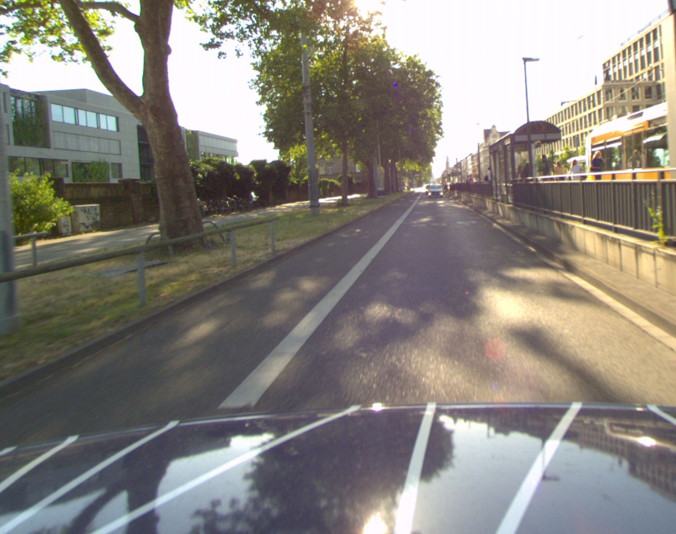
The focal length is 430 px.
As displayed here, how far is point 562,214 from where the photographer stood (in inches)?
334

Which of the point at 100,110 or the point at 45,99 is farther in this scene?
the point at 100,110

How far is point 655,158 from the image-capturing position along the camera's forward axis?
12477 mm

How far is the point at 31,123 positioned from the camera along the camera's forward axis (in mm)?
61391

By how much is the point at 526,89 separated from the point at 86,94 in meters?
81.8

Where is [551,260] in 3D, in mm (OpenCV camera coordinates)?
(4157, -57, 7788)

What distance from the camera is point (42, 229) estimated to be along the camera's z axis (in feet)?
60.2

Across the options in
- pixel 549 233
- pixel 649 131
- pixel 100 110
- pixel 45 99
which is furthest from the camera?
pixel 100 110

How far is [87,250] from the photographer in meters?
15.4

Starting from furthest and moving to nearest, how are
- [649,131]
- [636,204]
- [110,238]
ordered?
[110,238], [649,131], [636,204]

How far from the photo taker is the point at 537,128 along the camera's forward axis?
43.8 ft

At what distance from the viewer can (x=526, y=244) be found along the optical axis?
32.0 feet

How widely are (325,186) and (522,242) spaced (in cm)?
5606

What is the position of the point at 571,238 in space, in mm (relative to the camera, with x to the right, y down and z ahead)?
(4524, -473, 7633)

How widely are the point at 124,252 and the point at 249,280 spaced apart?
6.47m

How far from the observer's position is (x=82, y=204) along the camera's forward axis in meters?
21.6

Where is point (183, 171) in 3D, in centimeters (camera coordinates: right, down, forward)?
(-357, -236, 1118)

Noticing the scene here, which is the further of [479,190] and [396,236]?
[479,190]

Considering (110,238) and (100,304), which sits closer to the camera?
(100,304)

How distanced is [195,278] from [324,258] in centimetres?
288

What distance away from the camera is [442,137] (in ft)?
201

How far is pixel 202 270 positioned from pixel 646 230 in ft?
26.4

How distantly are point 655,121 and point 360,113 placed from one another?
17971 millimetres
